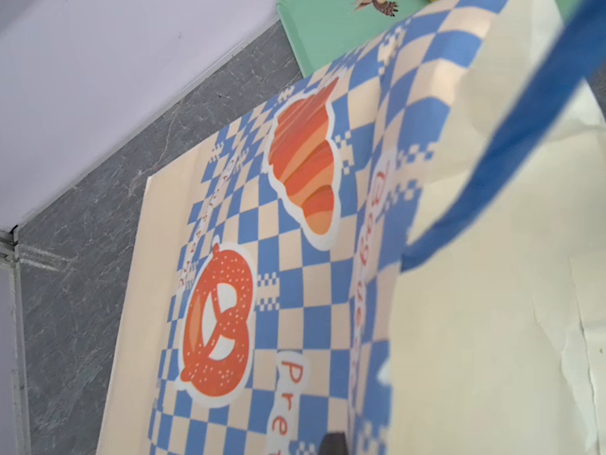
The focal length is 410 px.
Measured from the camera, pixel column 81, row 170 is 24.2 in away.
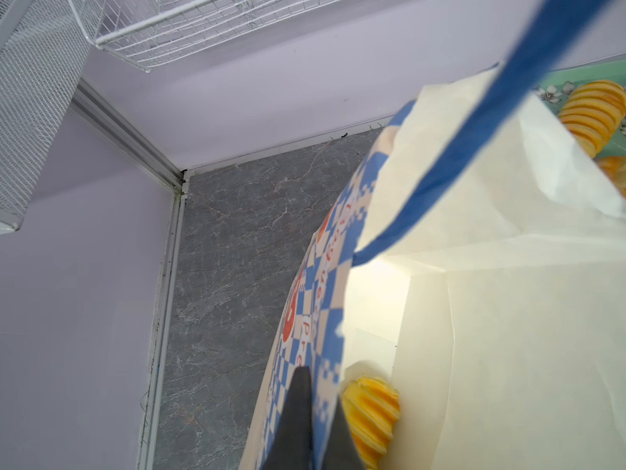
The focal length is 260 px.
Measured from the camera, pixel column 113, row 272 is 17.0 in away.
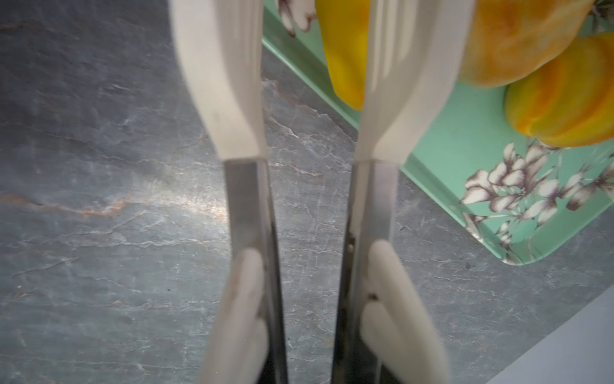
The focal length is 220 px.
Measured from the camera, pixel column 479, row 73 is 4.9 in away.
